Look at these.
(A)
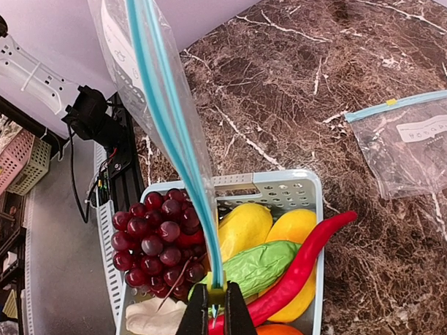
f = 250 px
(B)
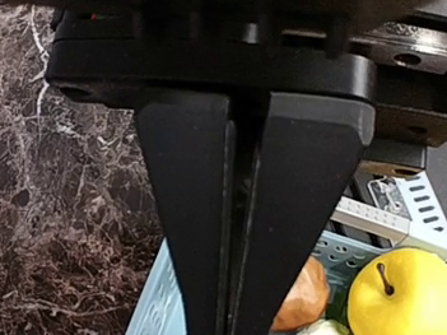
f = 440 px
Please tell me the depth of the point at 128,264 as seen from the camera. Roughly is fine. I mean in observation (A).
Around 8 in.
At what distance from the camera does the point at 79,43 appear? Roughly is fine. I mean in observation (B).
Around 4 in.
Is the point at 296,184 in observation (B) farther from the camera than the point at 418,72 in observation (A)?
No.
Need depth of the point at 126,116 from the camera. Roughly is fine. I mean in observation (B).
Around 16 in.
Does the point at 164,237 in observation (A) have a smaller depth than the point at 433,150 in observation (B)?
Yes.
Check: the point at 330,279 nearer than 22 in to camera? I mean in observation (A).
Yes.
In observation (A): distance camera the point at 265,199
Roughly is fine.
Around 11 in.
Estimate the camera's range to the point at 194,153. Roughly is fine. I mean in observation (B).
Around 3 in.
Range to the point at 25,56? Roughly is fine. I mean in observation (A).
Around 12 in.
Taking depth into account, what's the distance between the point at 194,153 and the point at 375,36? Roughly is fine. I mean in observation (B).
Around 2 in.
